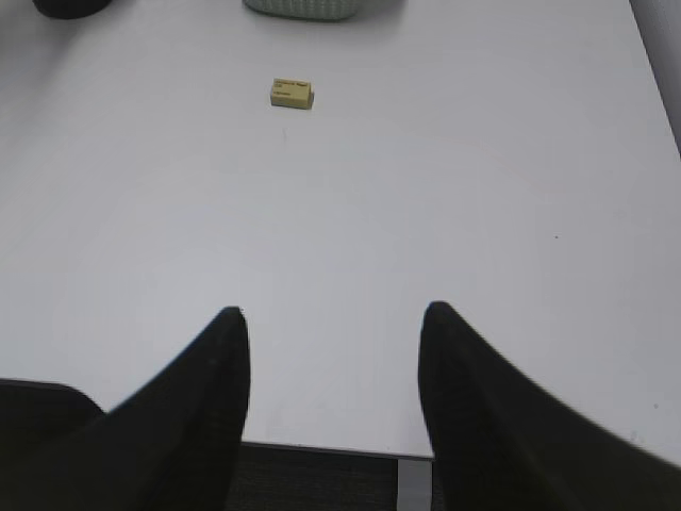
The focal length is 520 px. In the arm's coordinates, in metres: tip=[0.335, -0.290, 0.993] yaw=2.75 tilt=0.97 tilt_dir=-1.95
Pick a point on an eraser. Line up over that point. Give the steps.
Eraser: at (289, 93)
Going straight down, the gripper lands at: (337, 469)
Gap right in the picture ≈ -0.036 m
Gap up in the picture ≈ 0.286 m
Picture right, in the arm's axes = (cos(yaw), sin(yaw)) = (cos(2.75), sin(2.75)) = (-0.924, 0.382)
Picture up, in the arm's axes = (-sin(yaw), cos(yaw)) = (-0.382, -0.924)
Move = gap right × picture right + gap up × picture up = -0.036 × (-0.924, 0.382) + 0.286 × (-0.382, -0.924) = (-0.076, -0.278) m
Target = tip + move = (0.335, -0.290) + (-0.076, -0.278) = (0.259, -0.568) m
Length of the move = √((-0.076)² + (-0.278)²) = 0.288 m
Lined up before moving (within 0.02 m)? 0.288 ≥ 0.02, so no
